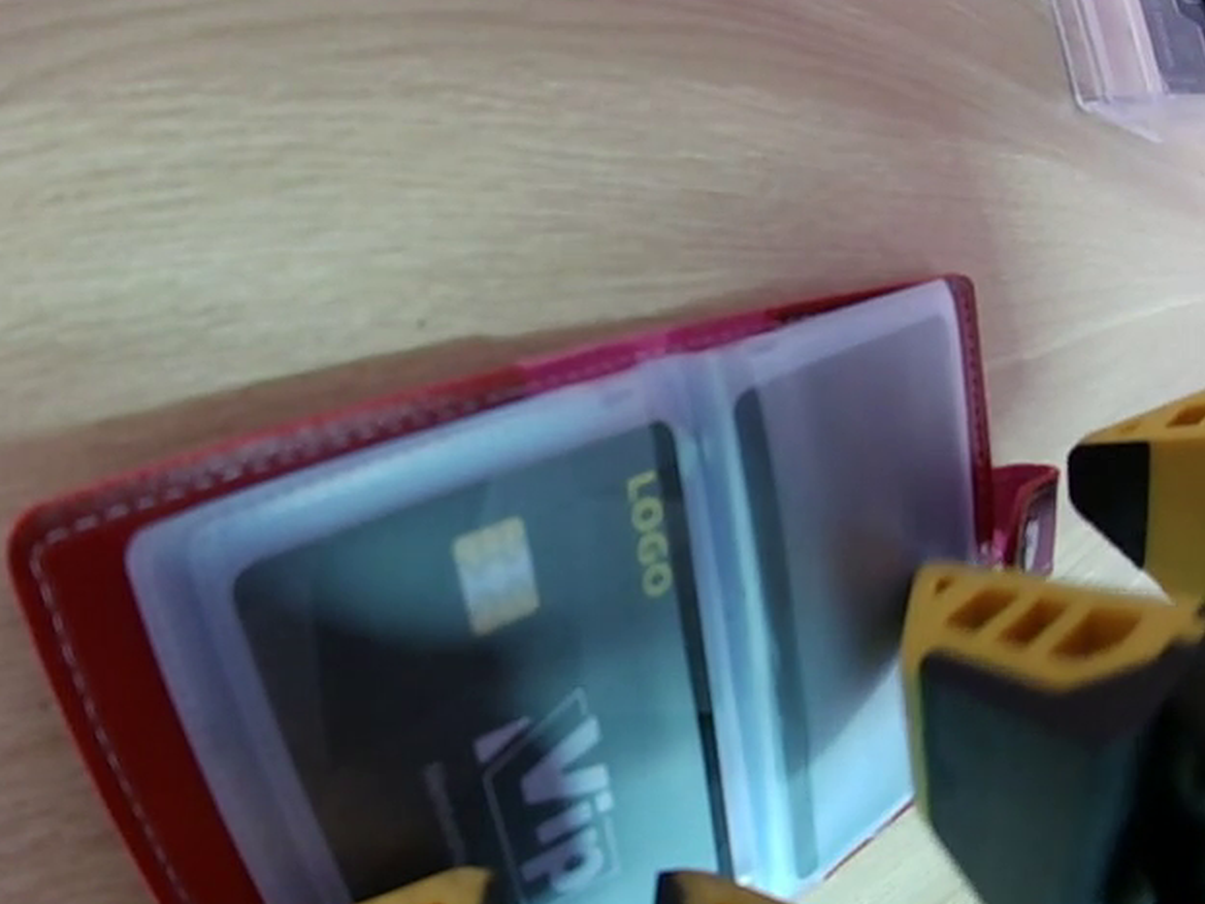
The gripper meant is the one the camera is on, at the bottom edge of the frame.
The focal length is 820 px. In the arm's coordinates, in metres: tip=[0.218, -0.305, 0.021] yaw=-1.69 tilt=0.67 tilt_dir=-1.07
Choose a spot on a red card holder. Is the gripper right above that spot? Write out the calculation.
Red card holder: pixel (68, 542)
Going straight down, the gripper lands at: (559, 882)
Error right in the image ≈ -0.051 m
Error up in the image ≈ 0.047 m
Image right, in the arm's axes = (cos(yaw), sin(yaw)) = (cos(-1.69), sin(-1.69)) = (-0.119, -0.993)
Image up, in the arm's axes = (-sin(yaw), cos(yaw)) = (0.993, -0.119)
Move = error right × image right + error up × image up = -0.051 × (-0.119, -0.993) + 0.047 × (0.993, -0.119) = (0.053, 0.045) m
Goal = tip + move = (0.218, -0.305) + (0.053, 0.045) = (0.271, -0.260) m
Length of the move = √(0.053² + 0.045²) = 0.070 m
Lined up (within 0.02 m)? 0.070 ≥ 0.02, so no
